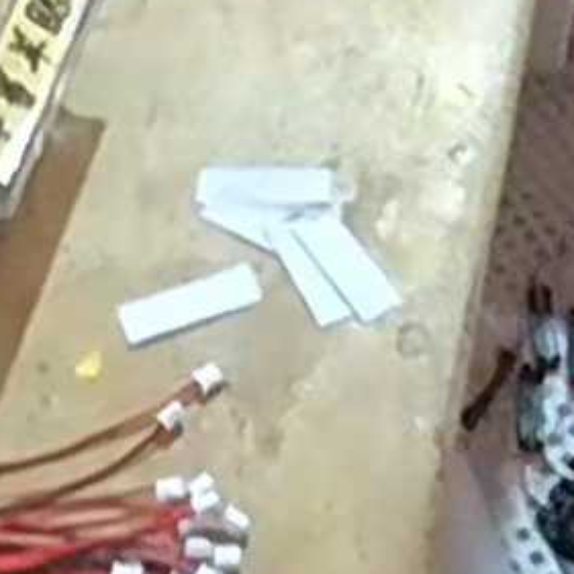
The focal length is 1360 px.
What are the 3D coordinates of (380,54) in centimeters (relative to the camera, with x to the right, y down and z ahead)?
(3.7, -9.1, 52.4)

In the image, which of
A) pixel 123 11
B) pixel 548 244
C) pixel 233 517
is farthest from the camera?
pixel 548 244

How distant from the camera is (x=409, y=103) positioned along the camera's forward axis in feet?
1.664

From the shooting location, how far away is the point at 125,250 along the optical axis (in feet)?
1.549

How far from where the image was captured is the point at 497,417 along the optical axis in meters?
0.883

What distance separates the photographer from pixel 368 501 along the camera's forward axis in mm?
411

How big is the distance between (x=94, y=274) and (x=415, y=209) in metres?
0.114

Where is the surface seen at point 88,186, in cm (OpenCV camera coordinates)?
(-7.1, -3.6, 48.7)

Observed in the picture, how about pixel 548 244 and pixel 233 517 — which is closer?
pixel 233 517

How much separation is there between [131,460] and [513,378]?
51.7 cm

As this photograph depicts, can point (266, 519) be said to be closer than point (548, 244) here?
Yes

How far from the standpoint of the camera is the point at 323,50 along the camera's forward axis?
527mm

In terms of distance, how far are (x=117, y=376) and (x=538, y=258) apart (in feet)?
1.900

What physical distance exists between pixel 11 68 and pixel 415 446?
17.8 cm

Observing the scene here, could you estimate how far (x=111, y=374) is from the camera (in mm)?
441

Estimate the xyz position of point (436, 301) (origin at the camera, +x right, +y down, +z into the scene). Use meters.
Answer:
(0.050, 0.005, 0.453)

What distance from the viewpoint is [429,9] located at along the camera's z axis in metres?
0.537

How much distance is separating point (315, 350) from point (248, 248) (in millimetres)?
47

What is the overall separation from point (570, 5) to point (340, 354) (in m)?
0.658

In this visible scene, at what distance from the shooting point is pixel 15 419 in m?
0.433

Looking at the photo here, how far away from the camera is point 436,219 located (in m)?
0.474

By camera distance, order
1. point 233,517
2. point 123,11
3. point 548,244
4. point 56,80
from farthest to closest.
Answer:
point 548,244, point 123,11, point 56,80, point 233,517
